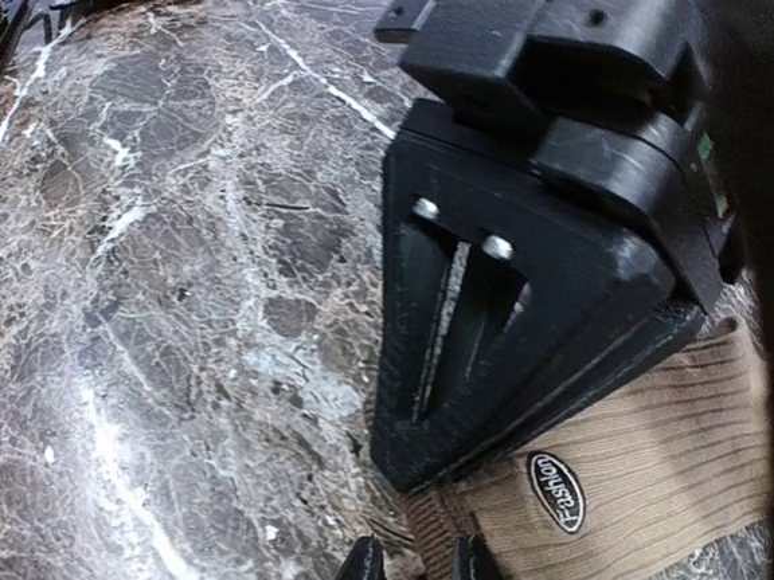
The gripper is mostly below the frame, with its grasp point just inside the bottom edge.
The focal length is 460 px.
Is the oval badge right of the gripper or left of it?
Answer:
Right.
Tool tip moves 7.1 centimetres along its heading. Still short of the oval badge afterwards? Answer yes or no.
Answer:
No.
